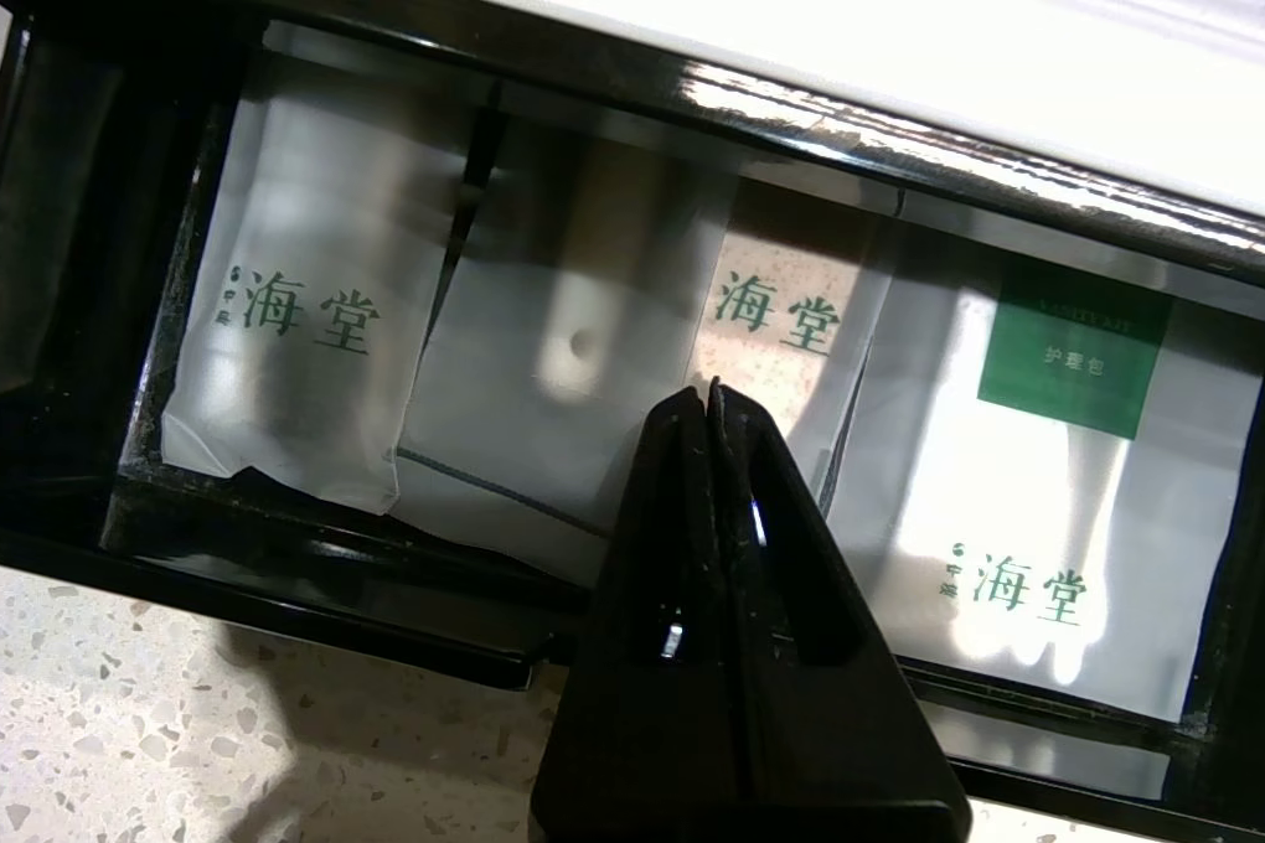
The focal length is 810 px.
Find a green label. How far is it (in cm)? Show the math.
Pixel: (1082, 324)
Endpoints: (993, 326), (1152, 368)
Span in the image = √((1152 − 993)² + (368 − 326)²) = 164 px
Real span ≈ 2.7 cm
Distance = focal length × real span / span in the image = 810 × 2.7 / 164 = 13.3 cm
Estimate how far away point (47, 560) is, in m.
0.09
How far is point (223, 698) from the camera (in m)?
0.15
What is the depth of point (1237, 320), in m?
0.13
